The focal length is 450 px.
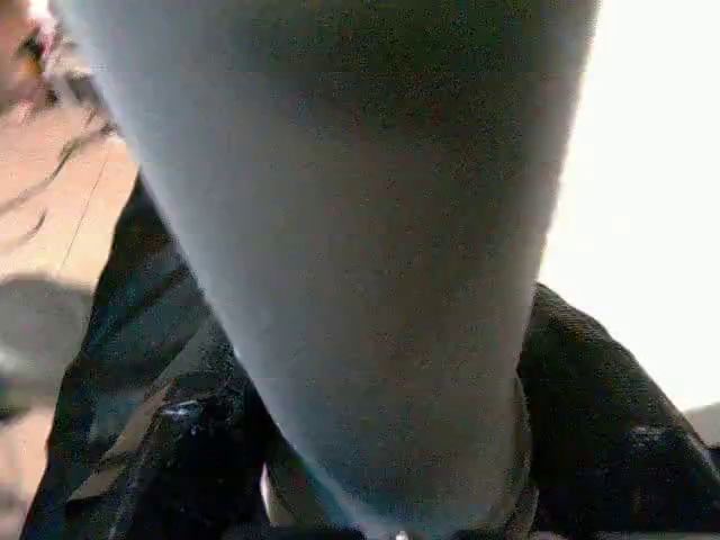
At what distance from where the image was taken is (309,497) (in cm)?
8.0

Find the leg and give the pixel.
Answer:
(371, 246)
